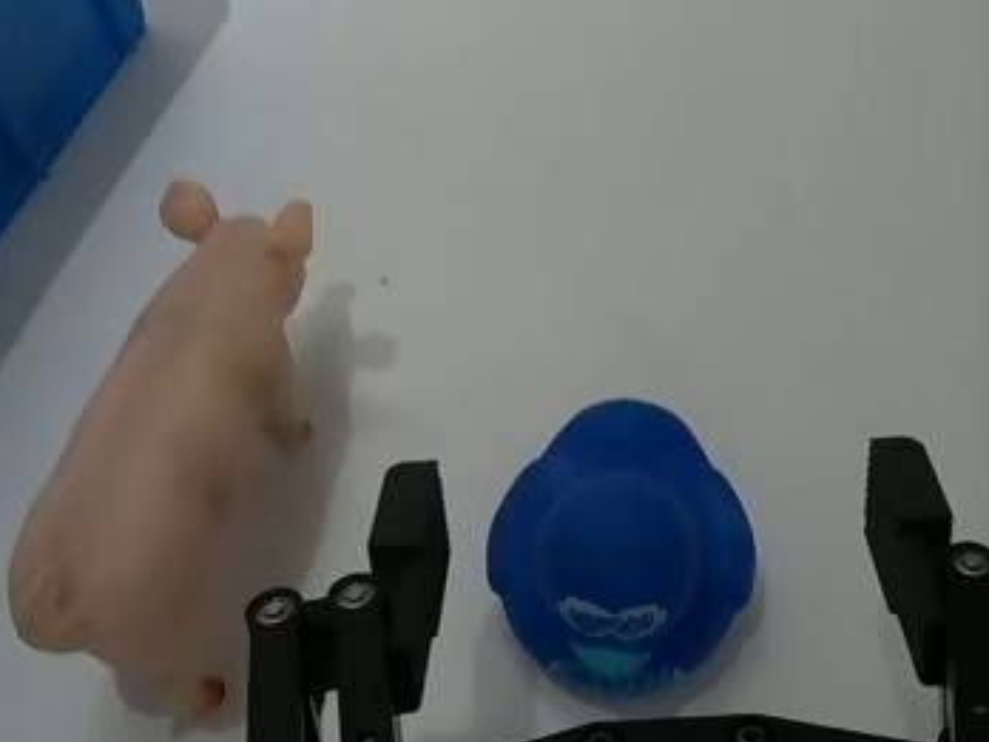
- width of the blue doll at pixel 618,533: 0.045 m
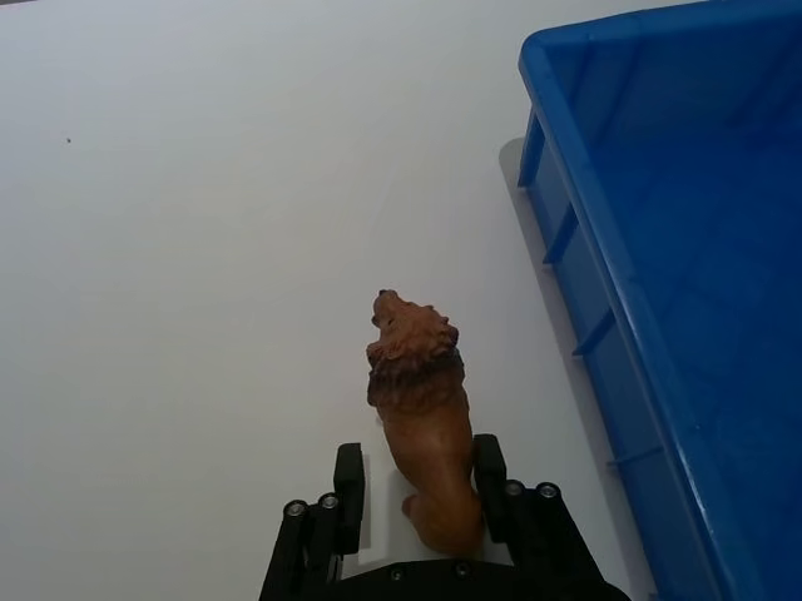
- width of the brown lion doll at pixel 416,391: 0.027 m
